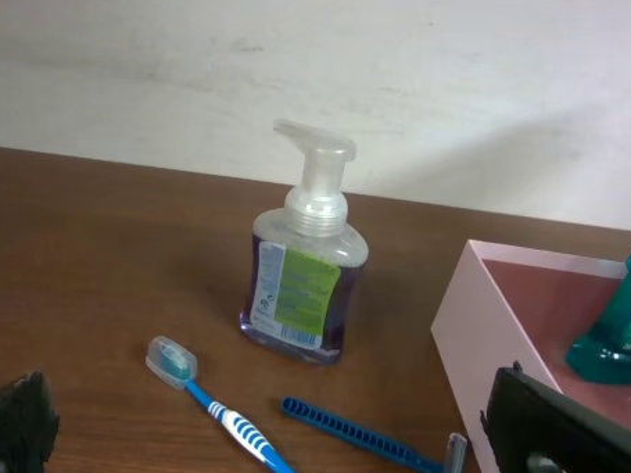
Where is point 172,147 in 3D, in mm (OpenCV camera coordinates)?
(-194, -120, 595)

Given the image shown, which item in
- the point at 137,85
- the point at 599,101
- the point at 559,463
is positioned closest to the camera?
the point at 559,463

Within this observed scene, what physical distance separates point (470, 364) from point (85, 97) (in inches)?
21.10

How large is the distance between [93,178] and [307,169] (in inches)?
14.69

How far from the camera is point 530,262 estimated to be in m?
0.36

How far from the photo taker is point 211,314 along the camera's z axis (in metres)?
0.37

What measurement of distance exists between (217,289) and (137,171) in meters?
0.27

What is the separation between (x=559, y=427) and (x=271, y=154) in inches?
22.09

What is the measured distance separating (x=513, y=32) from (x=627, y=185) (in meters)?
0.29

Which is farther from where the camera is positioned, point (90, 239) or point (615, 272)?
point (90, 239)

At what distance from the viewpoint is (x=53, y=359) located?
0.29 meters

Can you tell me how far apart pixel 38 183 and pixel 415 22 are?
0.48 meters

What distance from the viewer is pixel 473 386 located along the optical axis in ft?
1.02

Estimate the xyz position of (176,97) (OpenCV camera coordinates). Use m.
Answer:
(-0.178, -0.178, 0.563)

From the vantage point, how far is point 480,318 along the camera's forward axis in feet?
1.04

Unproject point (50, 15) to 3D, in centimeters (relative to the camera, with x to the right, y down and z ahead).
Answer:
(-31.4, -26.2, 50.3)

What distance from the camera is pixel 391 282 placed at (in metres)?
0.46

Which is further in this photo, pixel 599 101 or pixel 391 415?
pixel 599 101

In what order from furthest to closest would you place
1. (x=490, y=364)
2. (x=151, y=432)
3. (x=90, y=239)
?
(x=90, y=239)
(x=490, y=364)
(x=151, y=432)

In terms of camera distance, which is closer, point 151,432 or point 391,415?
point 151,432

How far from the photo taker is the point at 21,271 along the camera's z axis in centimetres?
36.7

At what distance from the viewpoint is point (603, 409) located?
0.36m

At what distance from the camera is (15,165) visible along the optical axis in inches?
21.06
